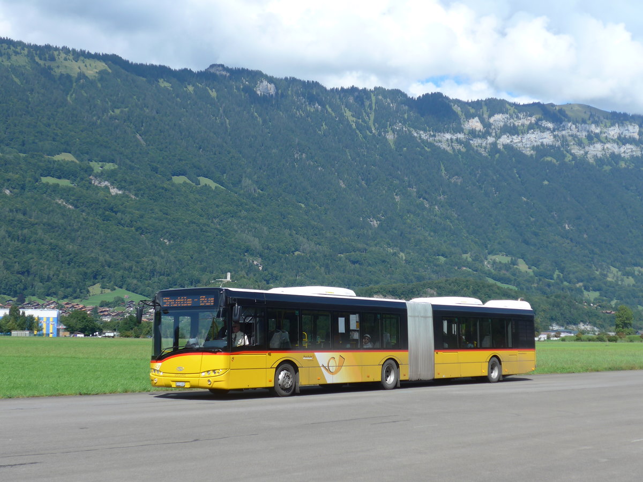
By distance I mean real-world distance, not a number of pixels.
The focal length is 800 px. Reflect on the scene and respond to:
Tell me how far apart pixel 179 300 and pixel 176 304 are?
14cm

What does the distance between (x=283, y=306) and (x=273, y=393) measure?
2601mm

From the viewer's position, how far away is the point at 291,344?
2200cm

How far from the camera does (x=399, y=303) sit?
86.1ft

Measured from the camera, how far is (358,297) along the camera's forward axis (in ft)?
80.6

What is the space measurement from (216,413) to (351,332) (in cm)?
803

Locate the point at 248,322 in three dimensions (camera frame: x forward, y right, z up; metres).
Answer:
(20.88, -1.90, -2.12)

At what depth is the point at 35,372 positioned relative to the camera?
35.7m

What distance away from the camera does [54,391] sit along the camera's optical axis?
23.5m

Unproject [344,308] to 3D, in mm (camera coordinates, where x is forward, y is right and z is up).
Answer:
(23953, 678, -2019)

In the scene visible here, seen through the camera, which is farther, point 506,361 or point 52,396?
point 506,361

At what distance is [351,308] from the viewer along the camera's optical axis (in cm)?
2422

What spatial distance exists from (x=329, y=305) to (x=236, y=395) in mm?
3723

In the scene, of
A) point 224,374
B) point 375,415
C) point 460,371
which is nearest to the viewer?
point 375,415

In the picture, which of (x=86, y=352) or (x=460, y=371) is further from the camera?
(x=86, y=352)

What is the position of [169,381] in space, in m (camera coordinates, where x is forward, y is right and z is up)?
(20.52, -3.89, -3.59)

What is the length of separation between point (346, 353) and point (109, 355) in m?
45.5

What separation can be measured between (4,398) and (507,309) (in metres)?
18.4

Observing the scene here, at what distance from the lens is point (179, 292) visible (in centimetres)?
2117

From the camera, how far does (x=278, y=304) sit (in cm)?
2183

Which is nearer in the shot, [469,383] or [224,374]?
[224,374]

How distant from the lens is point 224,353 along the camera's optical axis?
65.7 ft

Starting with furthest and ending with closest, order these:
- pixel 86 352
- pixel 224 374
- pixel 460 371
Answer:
pixel 86 352 > pixel 460 371 > pixel 224 374
